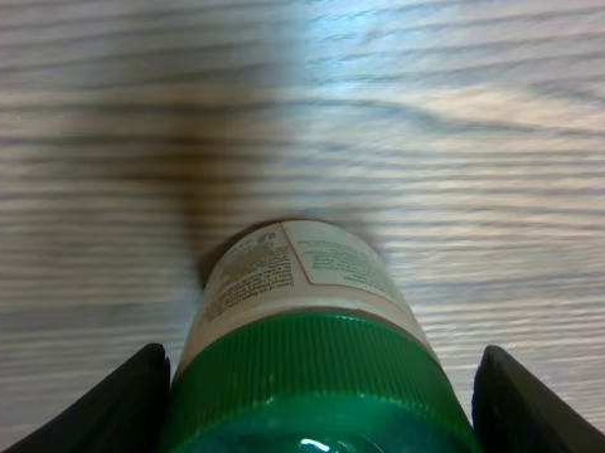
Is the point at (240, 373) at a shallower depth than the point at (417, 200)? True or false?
True.
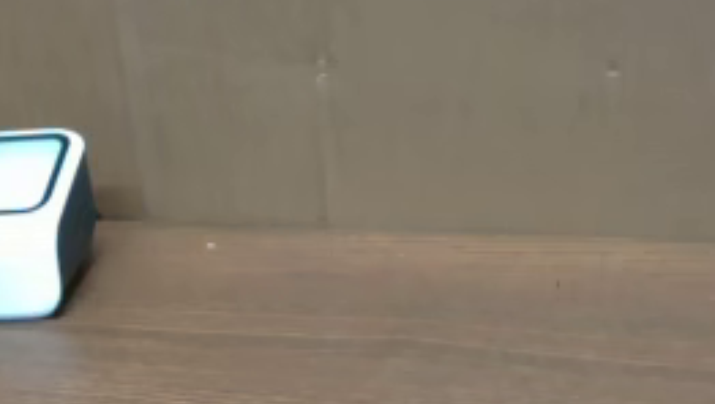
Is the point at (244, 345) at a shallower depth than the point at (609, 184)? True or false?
True.
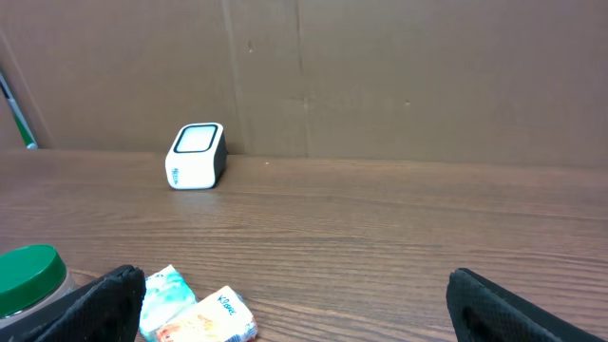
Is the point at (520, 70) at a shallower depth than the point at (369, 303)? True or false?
False.
